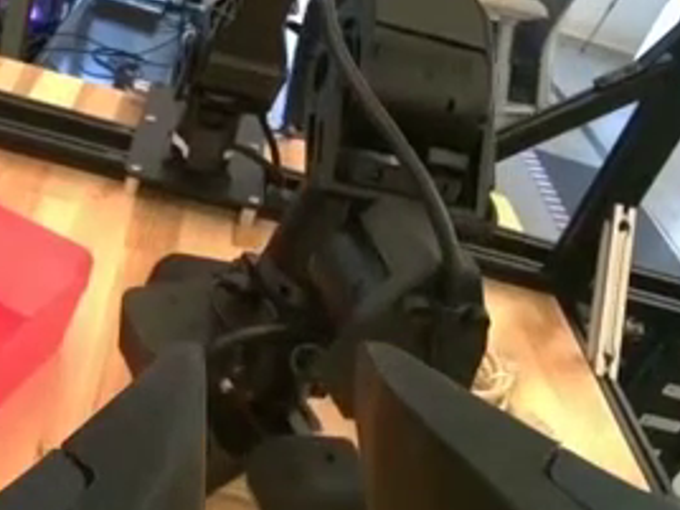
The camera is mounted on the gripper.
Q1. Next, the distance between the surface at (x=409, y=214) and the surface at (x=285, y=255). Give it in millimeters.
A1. 64 millimeters.

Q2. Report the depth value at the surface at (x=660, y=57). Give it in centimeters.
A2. 70.2 centimeters.

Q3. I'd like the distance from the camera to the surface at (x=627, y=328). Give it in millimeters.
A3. 838 millimeters.

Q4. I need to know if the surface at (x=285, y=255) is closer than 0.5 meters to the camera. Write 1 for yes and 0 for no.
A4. 1

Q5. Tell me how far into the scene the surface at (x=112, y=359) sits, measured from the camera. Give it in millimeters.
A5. 532 millimeters.

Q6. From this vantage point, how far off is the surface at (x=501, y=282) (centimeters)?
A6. 80.6 centimeters.

